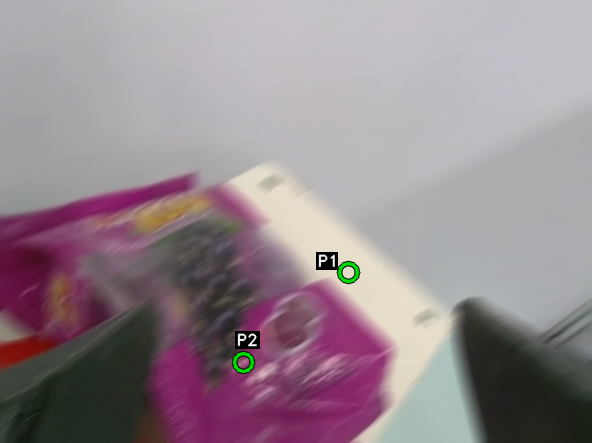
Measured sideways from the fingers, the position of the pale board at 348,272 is 2.8 cm to the right.
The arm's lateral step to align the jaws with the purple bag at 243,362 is 2.9 cm to the left.
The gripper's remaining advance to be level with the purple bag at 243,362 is 2.6 cm.
